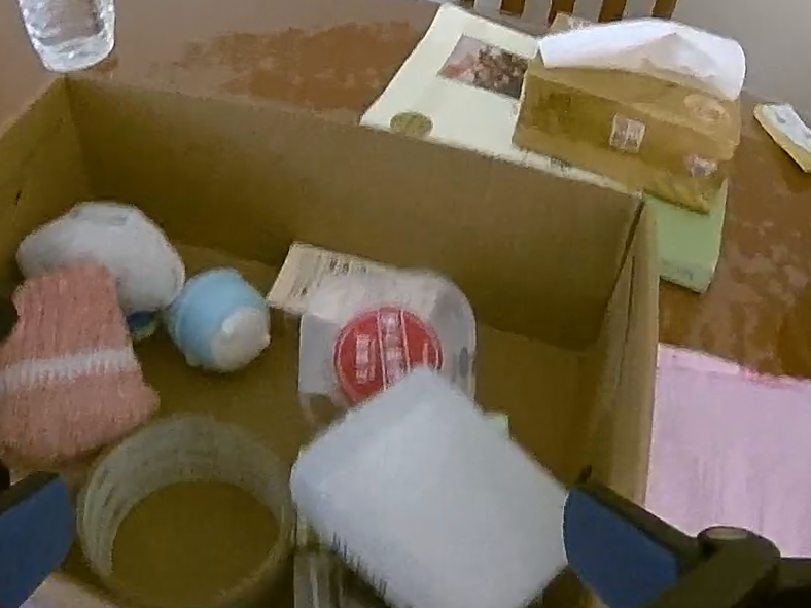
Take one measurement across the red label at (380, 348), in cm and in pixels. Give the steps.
True size ~ 4.2 cm
Endpoints: (336, 367), (431, 328)
Size in pixels = sqrt((431 - 336)**2 + (367 - 328)**2) = 103 px
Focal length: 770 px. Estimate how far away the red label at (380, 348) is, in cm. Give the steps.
Depth = focal length * true size / size in pixels = 770 * 4.2 / 103 = 31.4 cm
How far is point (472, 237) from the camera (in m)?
0.35
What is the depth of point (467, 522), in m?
0.22
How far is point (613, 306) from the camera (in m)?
0.33
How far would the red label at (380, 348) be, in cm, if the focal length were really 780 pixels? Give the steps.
Depth = focal length * true size / size in pixels = 780 * 4.2 / 103 = 31.8 cm
